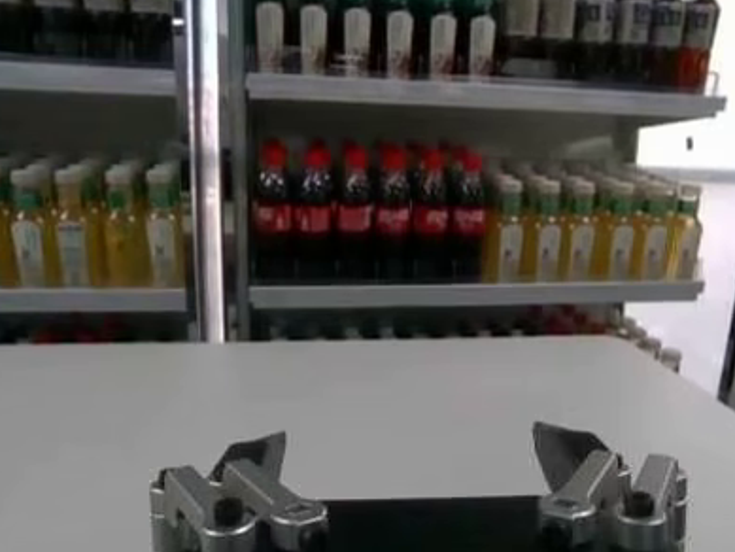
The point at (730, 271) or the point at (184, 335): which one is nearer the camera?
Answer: Pretty sure it's the point at (184, 335).
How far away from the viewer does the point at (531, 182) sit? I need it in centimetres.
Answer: Roughly 116.8 centimeters.
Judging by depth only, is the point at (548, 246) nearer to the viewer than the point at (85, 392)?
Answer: no
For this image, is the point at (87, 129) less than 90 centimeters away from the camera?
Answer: no
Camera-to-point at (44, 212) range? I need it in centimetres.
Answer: Roughly 107.7 centimeters from the viewpoint.
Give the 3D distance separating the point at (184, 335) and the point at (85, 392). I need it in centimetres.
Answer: Around 80.2 centimeters.
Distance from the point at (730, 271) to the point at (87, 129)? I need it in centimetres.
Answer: About 180.0 centimeters apart.
